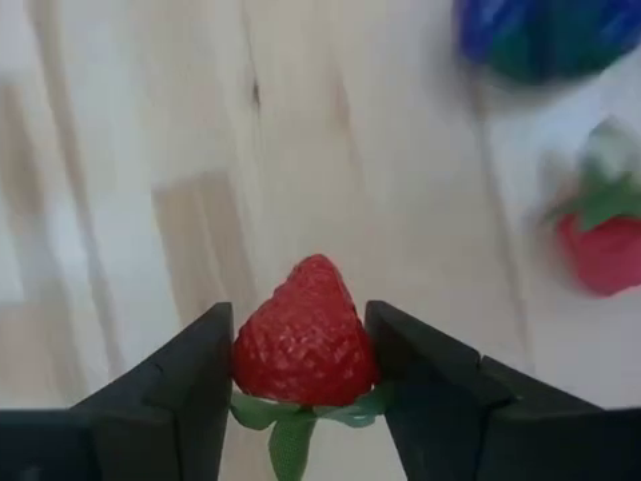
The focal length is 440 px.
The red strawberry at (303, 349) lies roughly 2.3 cm from the fingertips.
